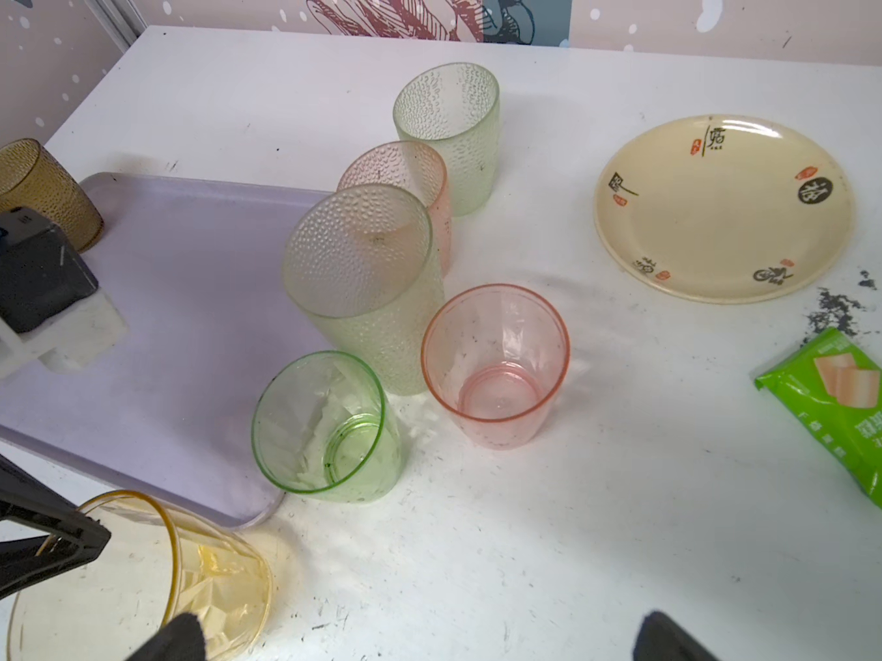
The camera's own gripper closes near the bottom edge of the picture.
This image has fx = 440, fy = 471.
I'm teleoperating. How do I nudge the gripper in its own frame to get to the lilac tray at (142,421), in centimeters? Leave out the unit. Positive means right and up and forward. (-21.6, -9.4, +23.7)
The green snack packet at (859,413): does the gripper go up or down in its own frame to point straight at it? down
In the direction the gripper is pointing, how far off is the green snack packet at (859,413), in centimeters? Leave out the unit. 13.1
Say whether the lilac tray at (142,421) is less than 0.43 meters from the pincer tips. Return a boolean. True
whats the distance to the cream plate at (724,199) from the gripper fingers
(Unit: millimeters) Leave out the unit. 347
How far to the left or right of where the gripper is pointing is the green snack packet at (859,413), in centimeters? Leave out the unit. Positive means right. +22.8
